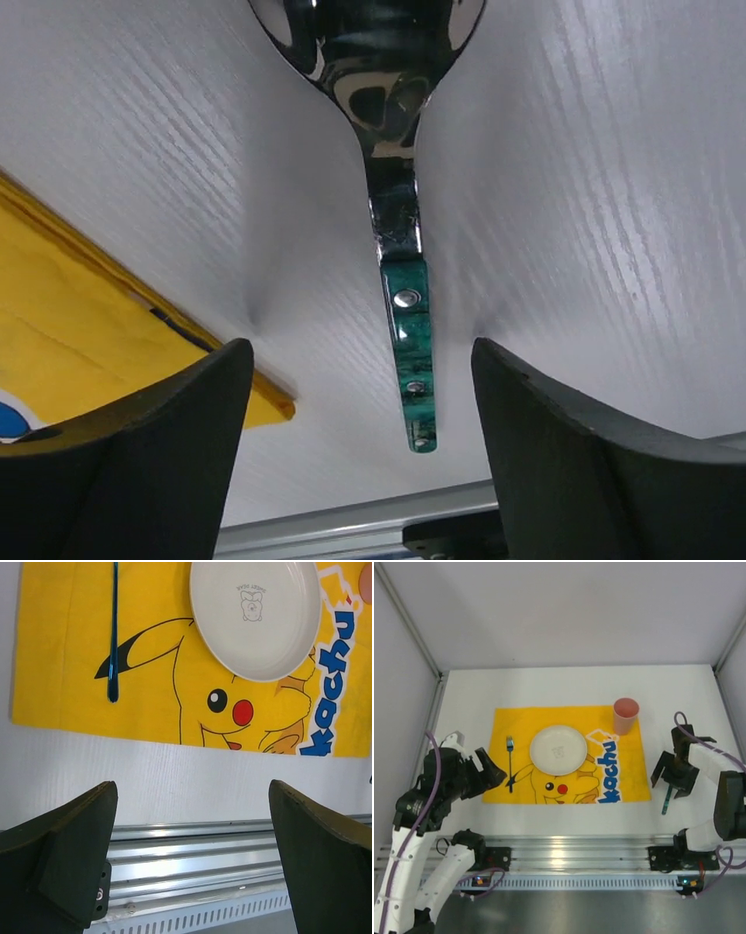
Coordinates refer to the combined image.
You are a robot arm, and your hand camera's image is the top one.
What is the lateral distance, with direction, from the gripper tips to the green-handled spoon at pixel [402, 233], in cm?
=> right 1.1
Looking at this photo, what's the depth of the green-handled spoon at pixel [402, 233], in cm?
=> 11.1
